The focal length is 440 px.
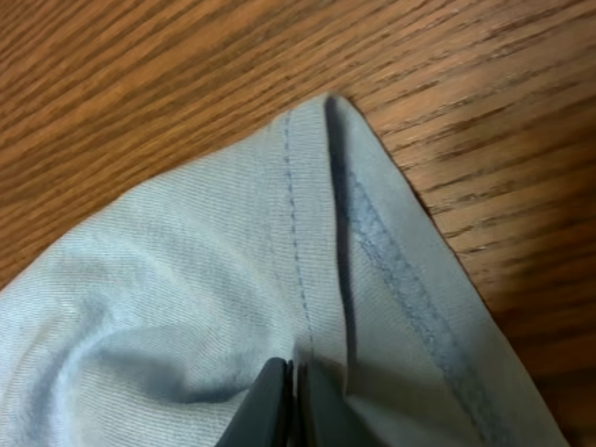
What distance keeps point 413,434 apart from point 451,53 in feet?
0.25

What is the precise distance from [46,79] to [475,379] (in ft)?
0.46

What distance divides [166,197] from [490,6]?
0.271ft

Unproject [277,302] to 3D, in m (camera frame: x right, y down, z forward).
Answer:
(-0.005, 0.018, 0.101)

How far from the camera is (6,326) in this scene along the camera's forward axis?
0.466ft

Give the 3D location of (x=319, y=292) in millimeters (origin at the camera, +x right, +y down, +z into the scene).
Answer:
(5, 15, 97)

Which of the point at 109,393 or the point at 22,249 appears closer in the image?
the point at 109,393

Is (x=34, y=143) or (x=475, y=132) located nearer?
(x=475, y=132)

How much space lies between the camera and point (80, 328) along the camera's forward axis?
12.8 cm

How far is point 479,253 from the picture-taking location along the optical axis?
86 mm

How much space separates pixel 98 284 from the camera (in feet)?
0.40

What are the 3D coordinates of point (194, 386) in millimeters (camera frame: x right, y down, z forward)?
(-27, 42, 114)

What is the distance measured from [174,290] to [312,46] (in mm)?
68

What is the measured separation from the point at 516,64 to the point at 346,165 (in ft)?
0.12

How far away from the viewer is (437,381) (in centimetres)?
9.0

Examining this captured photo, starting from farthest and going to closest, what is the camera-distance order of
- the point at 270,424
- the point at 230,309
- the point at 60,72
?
the point at 60,72 > the point at 230,309 > the point at 270,424

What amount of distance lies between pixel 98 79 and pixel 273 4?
57mm

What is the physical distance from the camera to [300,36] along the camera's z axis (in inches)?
3.79

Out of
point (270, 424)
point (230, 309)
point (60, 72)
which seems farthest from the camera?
point (60, 72)

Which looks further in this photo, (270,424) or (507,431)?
(507,431)

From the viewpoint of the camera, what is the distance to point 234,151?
0.10 metres

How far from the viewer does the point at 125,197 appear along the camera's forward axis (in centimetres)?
11.7

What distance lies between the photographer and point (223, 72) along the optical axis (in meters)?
0.10
